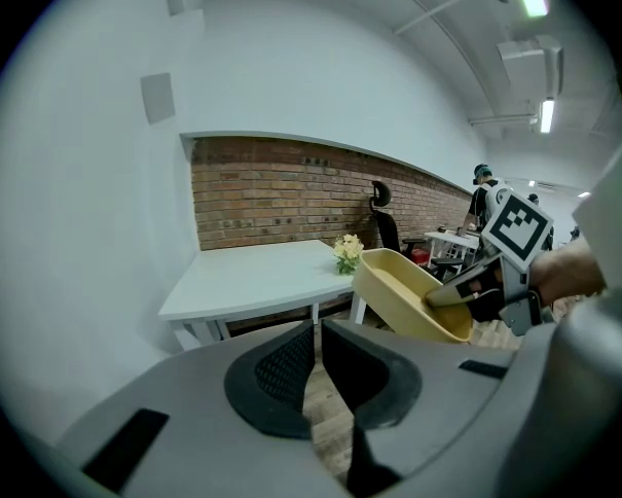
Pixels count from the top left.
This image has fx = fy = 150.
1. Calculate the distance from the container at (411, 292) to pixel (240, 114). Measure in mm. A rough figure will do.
Approximately 1028mm
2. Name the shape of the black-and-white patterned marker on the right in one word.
Square
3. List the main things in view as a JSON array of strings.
["table", "flowers", "container", "brick wall", "office chair", "gripper", "square marker", "people", "ceiling lights"]
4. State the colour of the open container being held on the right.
Pale yellow
